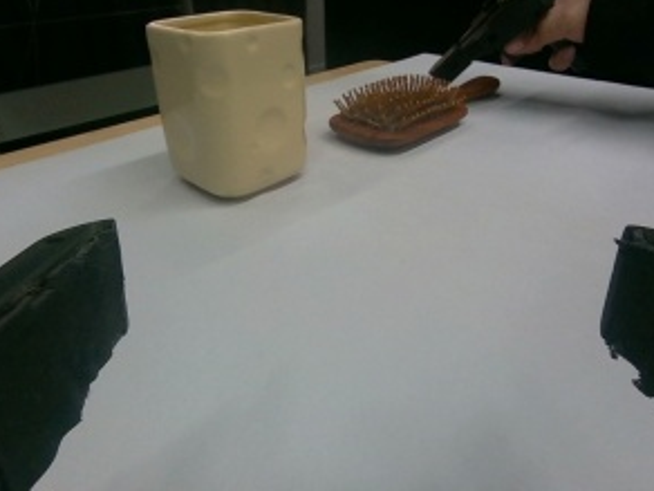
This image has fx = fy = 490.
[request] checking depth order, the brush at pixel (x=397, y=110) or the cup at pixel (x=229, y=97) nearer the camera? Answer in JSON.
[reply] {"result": "cup"}
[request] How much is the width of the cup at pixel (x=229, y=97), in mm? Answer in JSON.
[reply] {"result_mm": 100}
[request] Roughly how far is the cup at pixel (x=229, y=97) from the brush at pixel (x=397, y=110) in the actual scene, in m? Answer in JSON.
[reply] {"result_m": 0.179}
